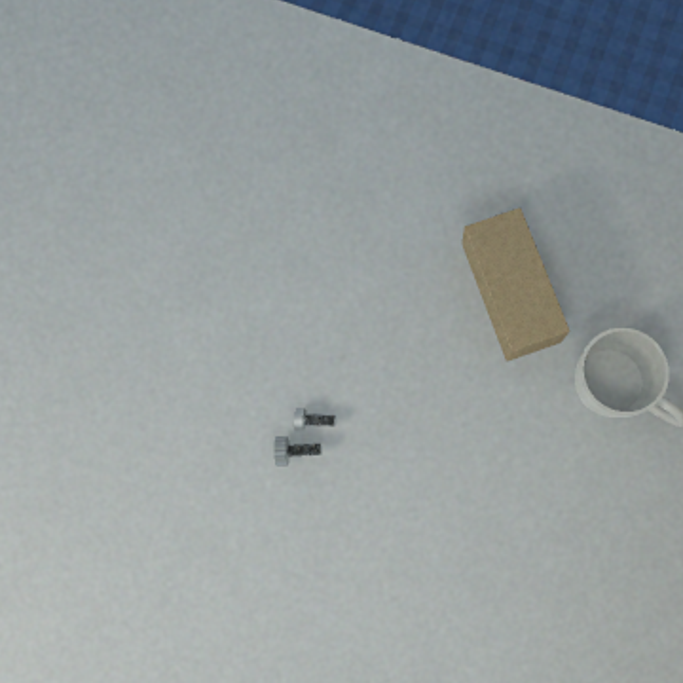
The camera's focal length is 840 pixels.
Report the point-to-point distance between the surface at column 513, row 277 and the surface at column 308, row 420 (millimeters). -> 239 millimeters
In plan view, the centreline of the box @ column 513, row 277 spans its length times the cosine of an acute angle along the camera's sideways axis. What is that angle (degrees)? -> 72°
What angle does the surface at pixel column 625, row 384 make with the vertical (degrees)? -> 90°
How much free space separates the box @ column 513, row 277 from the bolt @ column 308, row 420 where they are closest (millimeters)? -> 176 millimeters
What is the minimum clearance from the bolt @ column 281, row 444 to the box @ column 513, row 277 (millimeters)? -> 198 millimeters
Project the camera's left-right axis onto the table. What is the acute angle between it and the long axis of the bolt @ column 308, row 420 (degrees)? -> 3°
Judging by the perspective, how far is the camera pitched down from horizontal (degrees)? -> 77°
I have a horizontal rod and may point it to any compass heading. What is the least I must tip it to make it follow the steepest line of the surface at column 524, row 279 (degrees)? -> 0°
